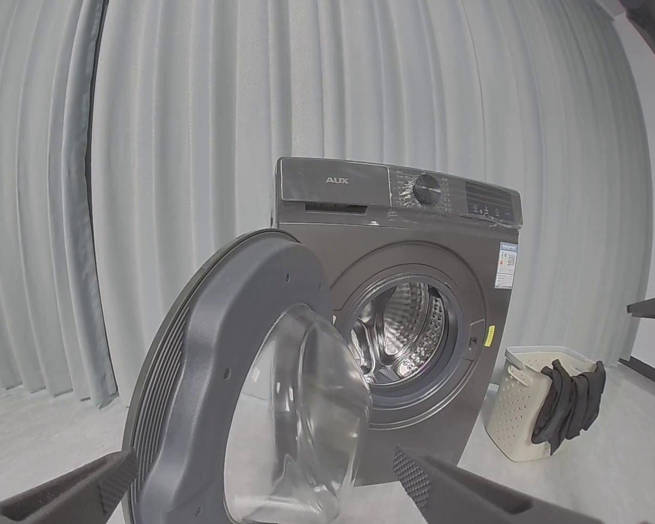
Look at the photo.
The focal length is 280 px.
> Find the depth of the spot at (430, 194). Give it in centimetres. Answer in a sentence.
The spot at (430, 194) sits about 56.4 centimeters away.
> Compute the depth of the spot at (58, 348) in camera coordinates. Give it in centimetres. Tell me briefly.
About 77.1 centimeters from the camera.
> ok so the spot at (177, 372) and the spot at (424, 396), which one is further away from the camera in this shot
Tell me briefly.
Farther: the spot at (424, 396)
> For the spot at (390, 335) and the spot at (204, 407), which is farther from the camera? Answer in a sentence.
It's the spot at (390, 335).
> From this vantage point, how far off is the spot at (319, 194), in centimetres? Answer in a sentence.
It's about 52.2 centimeters away.
